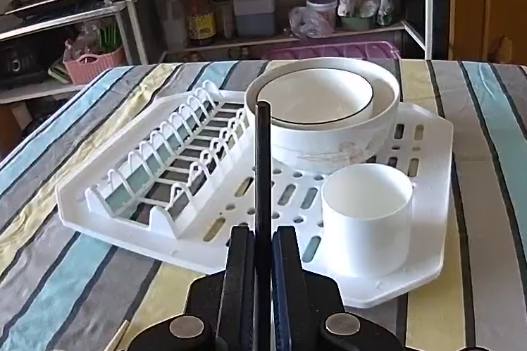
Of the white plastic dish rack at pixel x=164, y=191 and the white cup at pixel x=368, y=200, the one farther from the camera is the white plastic dish rack.
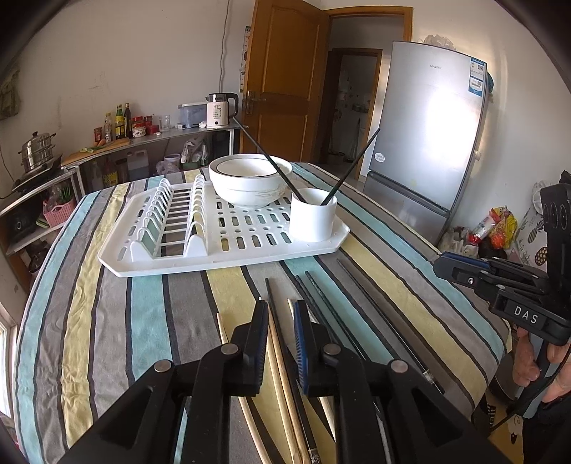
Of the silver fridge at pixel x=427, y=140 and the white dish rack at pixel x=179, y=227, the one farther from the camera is the silver fridge.
